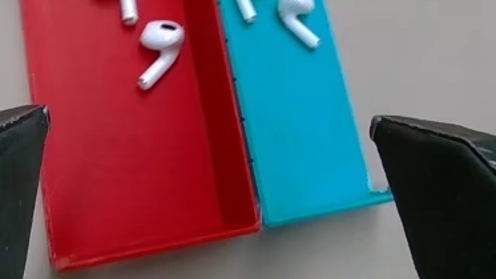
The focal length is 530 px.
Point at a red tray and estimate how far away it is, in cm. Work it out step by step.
Location: (146, 174)
Endpoints: (29, 74), (223, 36)
Size in the image = sqrt((223 - 29)**2 + (74 - 36)**2) = 198 px
True size ~ 7.8 cm
Depth = focal length * true size / size in the image = 530 * 7.8 / 198 = 20.9 cm
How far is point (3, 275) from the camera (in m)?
0.076
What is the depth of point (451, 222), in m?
0.078
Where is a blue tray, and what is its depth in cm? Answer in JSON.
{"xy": [309, 166], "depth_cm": 23.5}
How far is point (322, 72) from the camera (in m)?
0.251
